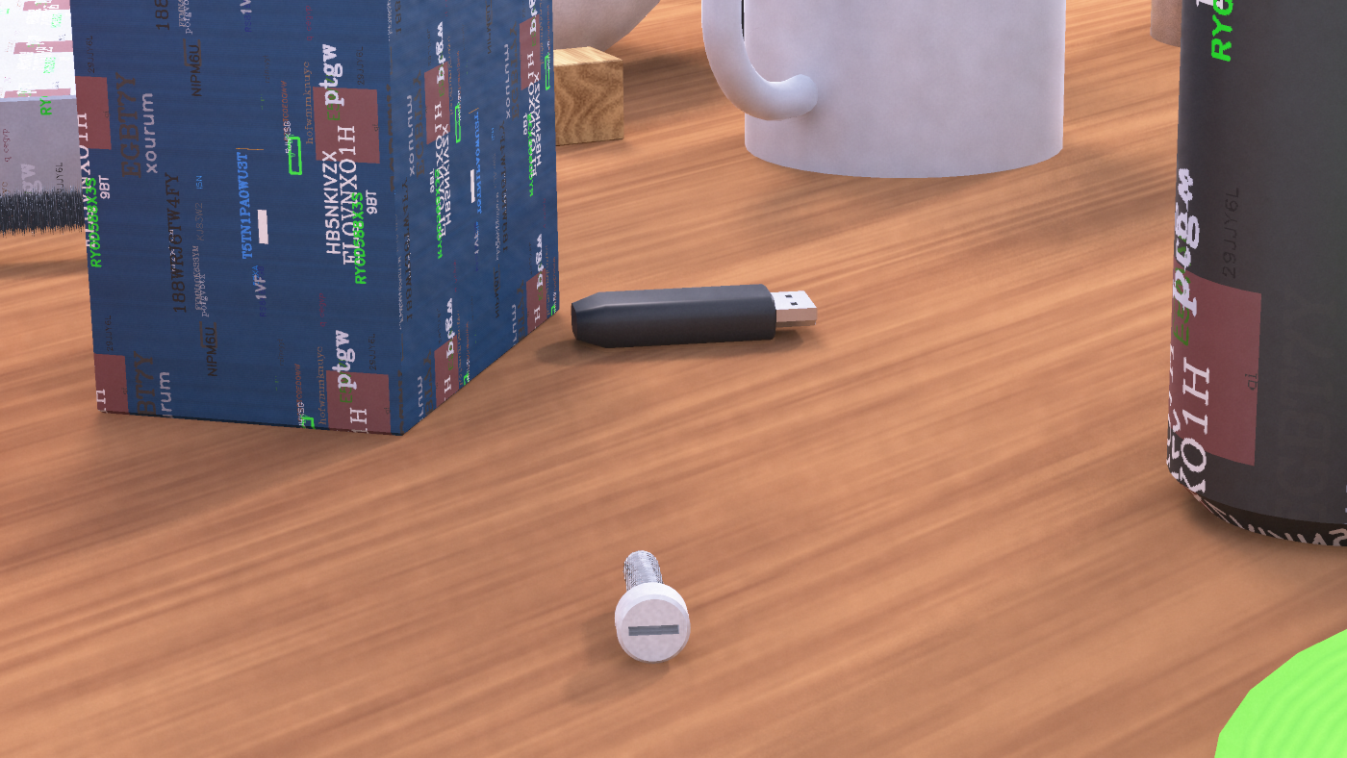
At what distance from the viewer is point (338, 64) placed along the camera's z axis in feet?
1.89

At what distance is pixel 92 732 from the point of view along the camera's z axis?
0.46 meters

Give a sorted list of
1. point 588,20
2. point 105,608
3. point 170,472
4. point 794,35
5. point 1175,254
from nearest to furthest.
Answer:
point 105,608
point 1175,254
point 170,472
point 794,35
point 588,20

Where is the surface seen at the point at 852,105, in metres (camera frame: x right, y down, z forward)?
(0.046, -0.070, 0.801)

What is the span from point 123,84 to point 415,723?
0.18 meters

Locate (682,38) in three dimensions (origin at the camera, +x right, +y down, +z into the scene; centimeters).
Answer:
(0.3, -10.9, 100.2)

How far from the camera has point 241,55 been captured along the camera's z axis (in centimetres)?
58.2

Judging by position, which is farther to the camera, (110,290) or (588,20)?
(588,20)

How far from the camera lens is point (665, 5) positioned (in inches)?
41.93

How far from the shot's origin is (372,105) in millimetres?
577

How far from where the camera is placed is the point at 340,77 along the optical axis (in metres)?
0.58

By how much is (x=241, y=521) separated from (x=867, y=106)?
297mm

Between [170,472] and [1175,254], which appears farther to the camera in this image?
[170,472]

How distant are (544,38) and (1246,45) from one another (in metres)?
0.19

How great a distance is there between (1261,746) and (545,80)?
0.968 ft

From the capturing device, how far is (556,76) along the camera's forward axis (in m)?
0.84

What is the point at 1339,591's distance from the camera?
507mm
